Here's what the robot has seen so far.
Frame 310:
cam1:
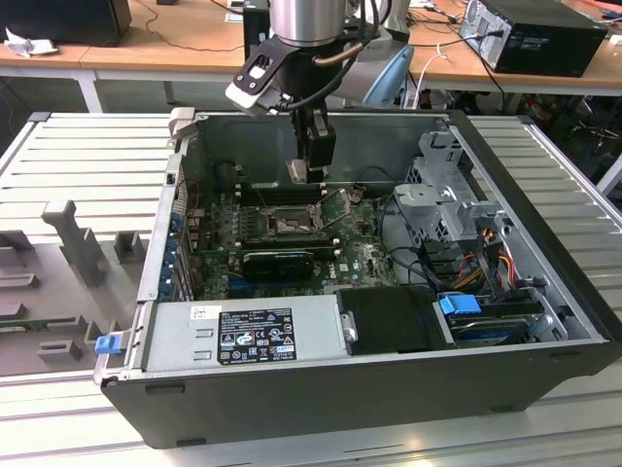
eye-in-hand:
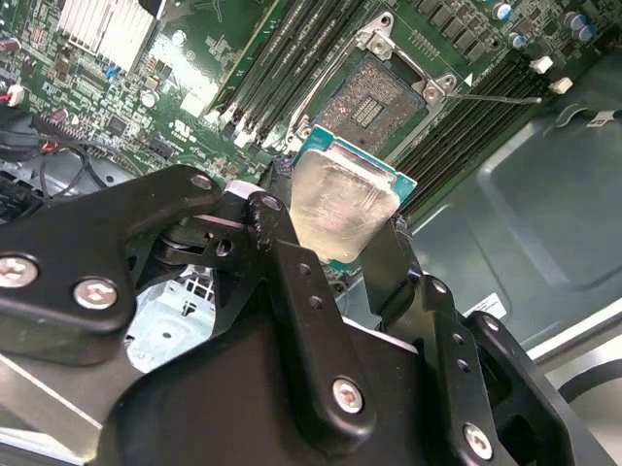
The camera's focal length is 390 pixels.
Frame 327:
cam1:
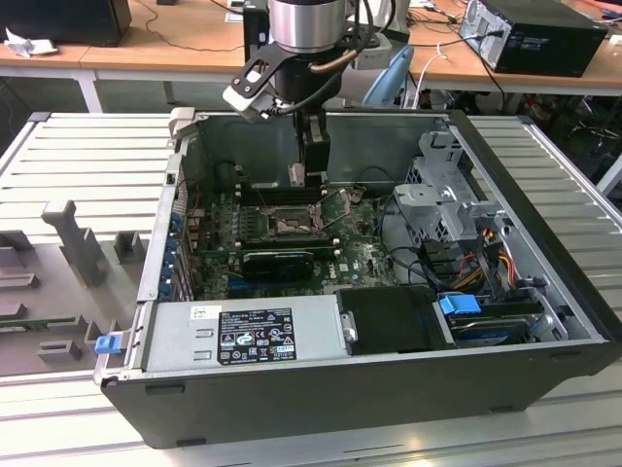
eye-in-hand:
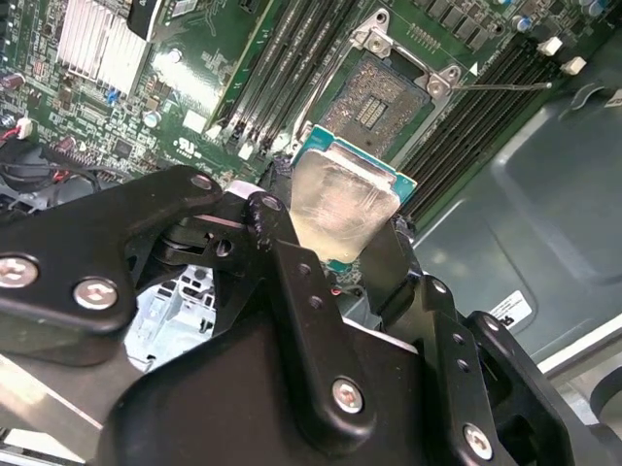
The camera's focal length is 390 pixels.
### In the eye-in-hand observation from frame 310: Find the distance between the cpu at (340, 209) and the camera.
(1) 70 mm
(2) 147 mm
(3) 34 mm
(2)

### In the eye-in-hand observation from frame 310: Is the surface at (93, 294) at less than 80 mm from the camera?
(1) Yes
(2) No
(1)

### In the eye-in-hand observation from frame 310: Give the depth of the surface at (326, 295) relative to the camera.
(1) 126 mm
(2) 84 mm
(2)

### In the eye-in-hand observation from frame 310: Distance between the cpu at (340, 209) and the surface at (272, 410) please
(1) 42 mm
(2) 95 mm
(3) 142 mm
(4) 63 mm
(2)

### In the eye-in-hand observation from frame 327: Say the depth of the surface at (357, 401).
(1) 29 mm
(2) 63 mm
(2)

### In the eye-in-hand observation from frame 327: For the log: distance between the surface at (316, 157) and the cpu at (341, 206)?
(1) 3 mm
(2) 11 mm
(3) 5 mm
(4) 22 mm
(4)

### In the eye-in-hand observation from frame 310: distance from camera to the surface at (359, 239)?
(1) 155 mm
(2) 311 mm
(1)

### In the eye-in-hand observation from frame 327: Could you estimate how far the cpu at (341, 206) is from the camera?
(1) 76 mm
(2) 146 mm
(2)

